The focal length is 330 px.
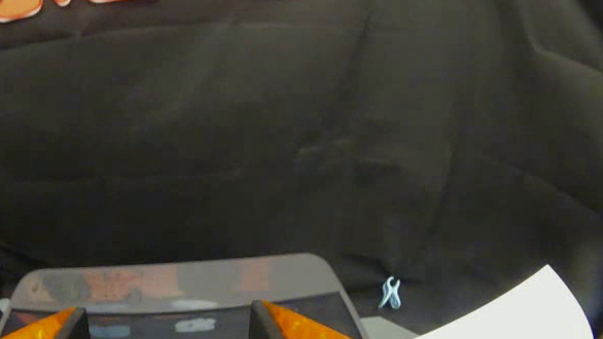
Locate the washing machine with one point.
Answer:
[172,280]

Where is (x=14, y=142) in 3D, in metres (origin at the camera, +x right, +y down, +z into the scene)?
(-0.647, -0.080, 0.552)

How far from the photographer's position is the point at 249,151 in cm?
77.0

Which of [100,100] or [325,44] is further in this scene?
[325,44]

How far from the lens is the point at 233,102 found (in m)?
0.704

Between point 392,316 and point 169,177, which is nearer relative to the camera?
point 169,177

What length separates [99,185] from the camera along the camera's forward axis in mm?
680

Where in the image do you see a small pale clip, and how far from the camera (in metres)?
(390,293), 1.218 metres

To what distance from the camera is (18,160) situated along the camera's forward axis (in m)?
0.576

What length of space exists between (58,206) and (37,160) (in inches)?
6.31

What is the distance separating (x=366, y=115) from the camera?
846 mm

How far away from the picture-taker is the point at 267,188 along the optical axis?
834mm

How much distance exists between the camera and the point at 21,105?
52.0 cm

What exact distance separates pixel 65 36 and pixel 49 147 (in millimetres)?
303

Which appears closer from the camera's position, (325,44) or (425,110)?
(325,44)

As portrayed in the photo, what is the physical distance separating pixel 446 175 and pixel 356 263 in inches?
17.55

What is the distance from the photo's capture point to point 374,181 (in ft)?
3.091

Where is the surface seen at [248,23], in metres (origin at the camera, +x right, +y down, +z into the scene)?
(-0.087, -0.356, 0.640)

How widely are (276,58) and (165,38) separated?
0.244 metres
